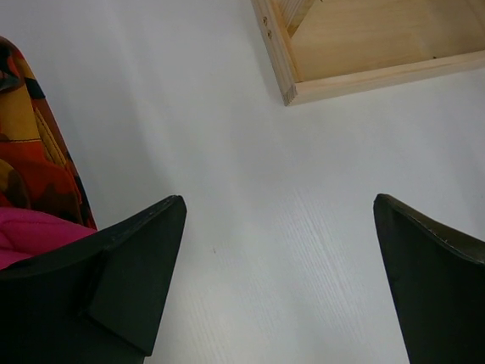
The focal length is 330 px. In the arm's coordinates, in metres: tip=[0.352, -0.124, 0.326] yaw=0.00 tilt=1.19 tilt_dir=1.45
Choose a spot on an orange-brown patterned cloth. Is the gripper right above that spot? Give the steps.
Orange-brown patterned cloth: pixel (40, 181)
Where the gripper would land: (211, 242)
Error right in the image ≈ -0.156 m
Error up in the image ≈ 0.038 m
Image right, in the arm's axes = (cos(yaw), sin(yaw)) = (cos(0.00), sin(0.00)) = (1.000, 0.000)
Image up, in the arm's axes = (-sin(yaw), cos(yaw)) = (0.000, 1.000)
Move = error right × image right + error up × image up = -0.156 × (1.000, 0.000) + 0.038 × (0.000, 1.000) = (-0.156, 0.038) m
Target = tip + move = (0.352, -0.124) + (-0.156, 0.038) = (0.196, -0.086) m
Length of the move = √((-0.156)² + 0.038²) = 0.161 m
Lined up (within 0.02 m)? 0.161 ≥ 0.02, so no
